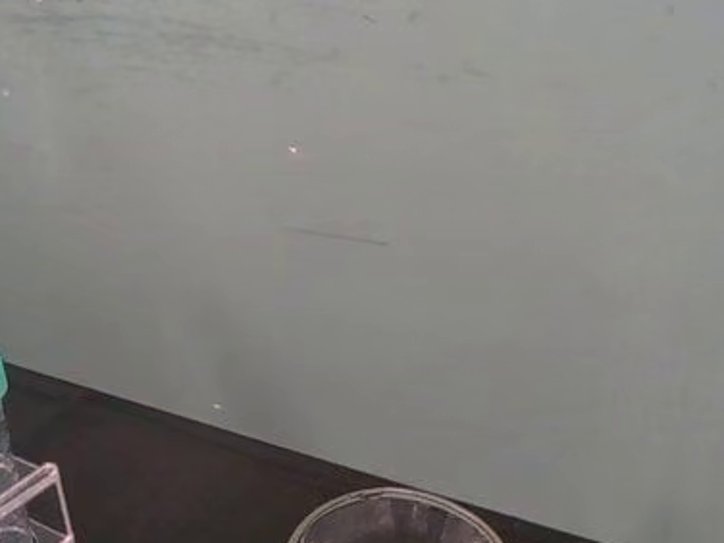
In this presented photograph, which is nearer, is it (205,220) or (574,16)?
(574,16)

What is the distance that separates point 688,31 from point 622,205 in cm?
14.6

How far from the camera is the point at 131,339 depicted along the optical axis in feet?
3.315

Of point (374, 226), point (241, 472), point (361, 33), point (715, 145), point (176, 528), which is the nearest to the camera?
point (176, 528)

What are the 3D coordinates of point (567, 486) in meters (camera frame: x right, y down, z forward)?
(0.223, 0.233, 0.810)

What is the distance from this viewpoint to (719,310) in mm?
650

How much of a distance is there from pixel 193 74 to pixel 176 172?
0.117 m

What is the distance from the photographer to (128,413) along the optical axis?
46.4 centimetres

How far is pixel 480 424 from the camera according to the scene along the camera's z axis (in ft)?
2.696

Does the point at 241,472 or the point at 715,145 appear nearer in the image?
the point at 241,472

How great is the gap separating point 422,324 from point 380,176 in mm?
163

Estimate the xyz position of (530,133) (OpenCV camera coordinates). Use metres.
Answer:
(0.146, -0.119, 0.662)

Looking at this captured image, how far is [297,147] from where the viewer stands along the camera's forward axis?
2.550ft

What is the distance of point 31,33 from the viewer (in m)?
0.870

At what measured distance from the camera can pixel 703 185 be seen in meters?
0.613

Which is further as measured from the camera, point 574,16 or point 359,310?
point 359,310

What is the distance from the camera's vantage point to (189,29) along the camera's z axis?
77.7 centimetres

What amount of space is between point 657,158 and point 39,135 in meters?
0.705

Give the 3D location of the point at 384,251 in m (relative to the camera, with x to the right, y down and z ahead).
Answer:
(0.023, -0.020, 0.780)

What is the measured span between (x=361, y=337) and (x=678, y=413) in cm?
33.3

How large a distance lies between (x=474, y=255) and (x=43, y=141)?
1.804 feet

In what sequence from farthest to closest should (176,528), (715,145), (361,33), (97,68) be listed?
(97,68) > (361,33) > (715,145) > (176,528)

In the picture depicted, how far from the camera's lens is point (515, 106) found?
2.162 ft
